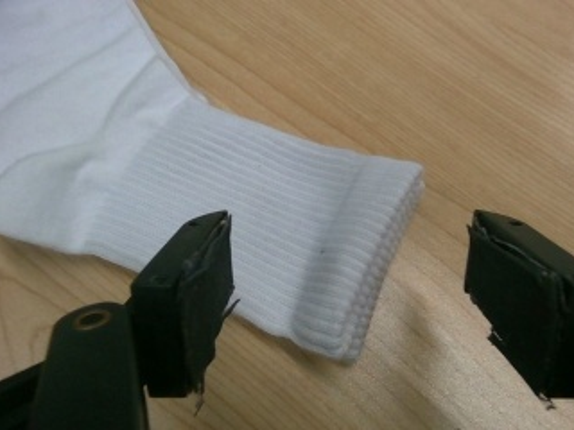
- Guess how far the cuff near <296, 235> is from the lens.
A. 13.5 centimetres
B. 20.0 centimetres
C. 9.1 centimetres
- A.
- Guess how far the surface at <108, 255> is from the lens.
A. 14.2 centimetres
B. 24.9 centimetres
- A.
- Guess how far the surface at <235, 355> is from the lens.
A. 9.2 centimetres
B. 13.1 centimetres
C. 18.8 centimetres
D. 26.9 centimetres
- B.
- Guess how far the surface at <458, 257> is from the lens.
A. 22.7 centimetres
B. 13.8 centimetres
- B.
